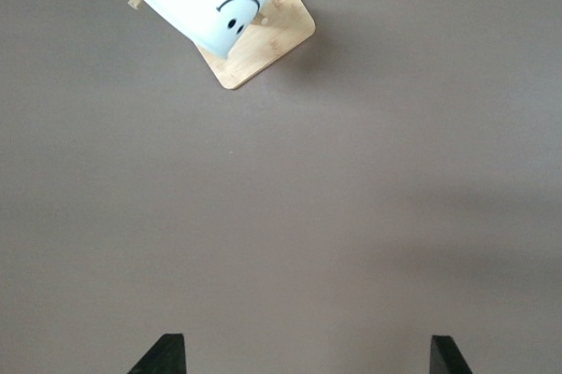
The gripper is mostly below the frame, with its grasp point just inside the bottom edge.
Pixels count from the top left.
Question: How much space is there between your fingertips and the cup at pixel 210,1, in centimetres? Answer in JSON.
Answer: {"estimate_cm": 27.5}

